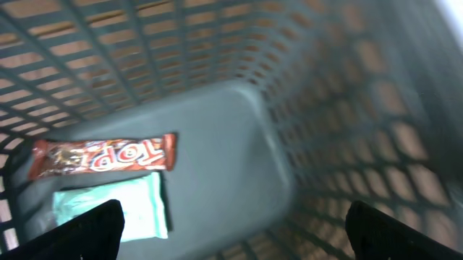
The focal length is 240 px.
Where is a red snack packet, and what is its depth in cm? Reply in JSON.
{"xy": [63, 158], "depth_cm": 30.4}
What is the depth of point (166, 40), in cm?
21.1
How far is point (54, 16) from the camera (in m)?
0.149
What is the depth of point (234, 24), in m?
0.230
